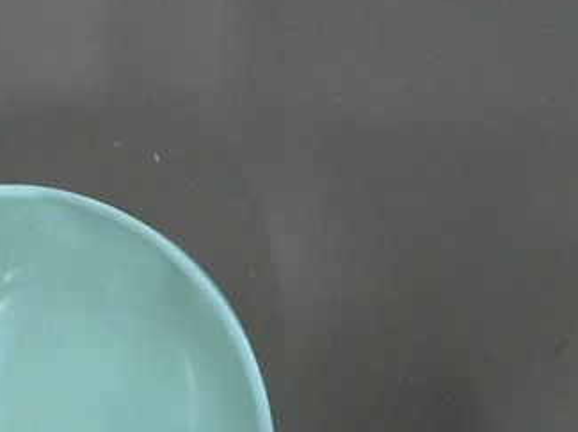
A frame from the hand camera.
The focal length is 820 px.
camera range to the surface at (x=228, y=48):
257 mm.
the surface at (x=402, y=24) range from camera:
250 mm.
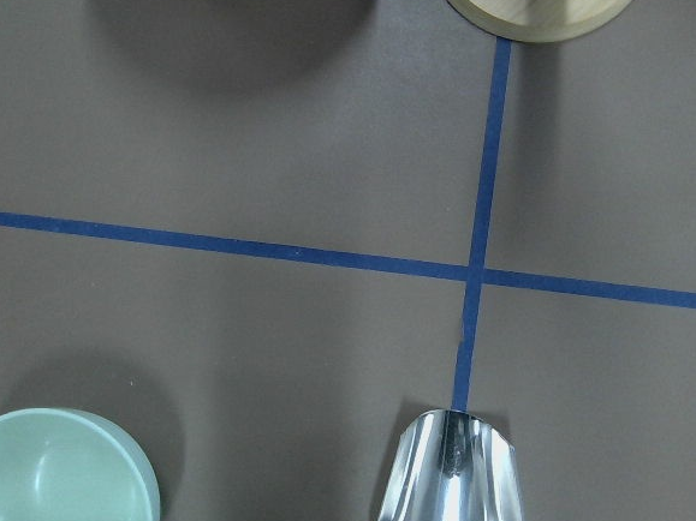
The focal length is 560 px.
camera range to the surface at (x=162, y=273):
379 mm.
the surface at (x=233, y=271) range from camera:
375 mm.
